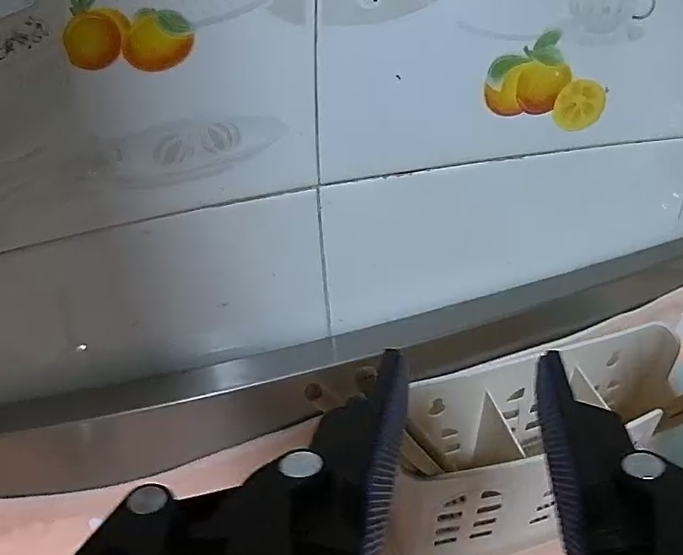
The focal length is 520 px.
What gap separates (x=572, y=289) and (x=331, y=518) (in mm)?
348

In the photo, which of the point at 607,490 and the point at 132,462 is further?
the point at 132,462

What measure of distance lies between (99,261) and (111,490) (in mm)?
172

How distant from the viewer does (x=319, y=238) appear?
30.5cm

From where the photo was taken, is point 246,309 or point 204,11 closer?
point 204,11

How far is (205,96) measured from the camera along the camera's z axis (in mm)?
238

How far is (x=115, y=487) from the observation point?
1.078ft

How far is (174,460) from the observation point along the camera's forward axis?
331 millimetres

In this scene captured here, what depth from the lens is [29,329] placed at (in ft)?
0.91

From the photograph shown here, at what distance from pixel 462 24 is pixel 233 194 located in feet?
0.50

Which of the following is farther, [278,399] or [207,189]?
[278,399]

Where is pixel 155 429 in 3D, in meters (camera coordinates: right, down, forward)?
(-0.124, 0.097, 0.312)

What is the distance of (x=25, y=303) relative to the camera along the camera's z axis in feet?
0.88

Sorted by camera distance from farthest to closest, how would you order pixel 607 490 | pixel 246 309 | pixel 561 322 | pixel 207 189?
pixel 561 322 → pixel 246 309 → pixel 207 189 → pixel 607 490

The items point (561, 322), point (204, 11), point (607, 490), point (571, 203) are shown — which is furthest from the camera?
point (561, 322)

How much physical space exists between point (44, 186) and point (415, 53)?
0.683ft

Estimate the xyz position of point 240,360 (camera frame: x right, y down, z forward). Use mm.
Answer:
(-67, 53, 331)

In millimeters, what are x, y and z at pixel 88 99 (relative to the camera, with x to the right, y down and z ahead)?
(-127, -80, 220)

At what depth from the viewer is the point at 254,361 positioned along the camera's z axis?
330 mm

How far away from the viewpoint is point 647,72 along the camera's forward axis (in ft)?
0.98

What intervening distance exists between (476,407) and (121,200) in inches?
9.01

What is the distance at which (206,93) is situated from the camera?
0.24 metres

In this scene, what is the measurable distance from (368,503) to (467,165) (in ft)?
0.84
